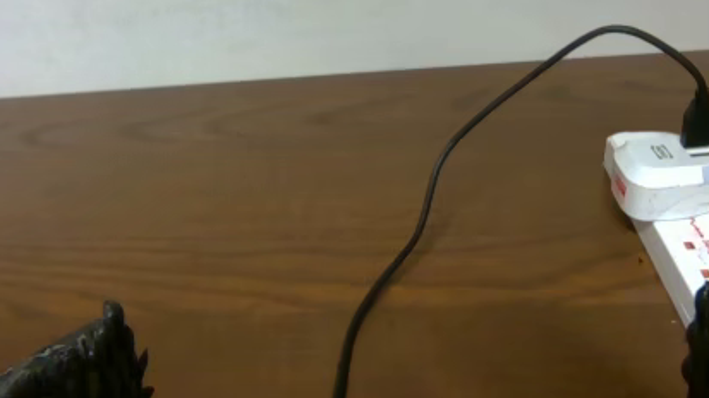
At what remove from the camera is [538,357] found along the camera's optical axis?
0.28 meters

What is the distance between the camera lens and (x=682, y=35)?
55.0cm

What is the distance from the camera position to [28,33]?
2.109 feet

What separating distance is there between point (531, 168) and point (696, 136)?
0.420 ft

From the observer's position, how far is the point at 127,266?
39.9cm

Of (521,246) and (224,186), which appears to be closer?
(521,246)

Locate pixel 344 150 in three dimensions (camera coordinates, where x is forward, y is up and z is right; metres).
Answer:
(0.486, 0.043, -0.008)

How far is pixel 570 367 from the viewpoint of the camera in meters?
0.28

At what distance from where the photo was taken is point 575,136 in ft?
1.48

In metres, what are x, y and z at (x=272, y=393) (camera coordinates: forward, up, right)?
(0.295, -0.098, -0.041)

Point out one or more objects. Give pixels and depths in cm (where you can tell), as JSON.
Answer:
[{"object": "cable", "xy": [423, 222]}, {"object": "adapter", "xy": [665, 172], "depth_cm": 30.2}]

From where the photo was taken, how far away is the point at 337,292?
34.6cm

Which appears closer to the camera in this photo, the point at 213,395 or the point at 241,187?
the point at 213,395

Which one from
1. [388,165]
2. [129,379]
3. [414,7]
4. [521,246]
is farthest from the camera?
[414,7]

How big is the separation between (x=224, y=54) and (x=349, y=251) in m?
0.35

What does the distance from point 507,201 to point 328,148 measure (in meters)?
0.17

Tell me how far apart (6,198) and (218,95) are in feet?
0.74

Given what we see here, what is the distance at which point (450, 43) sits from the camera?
0.59 m
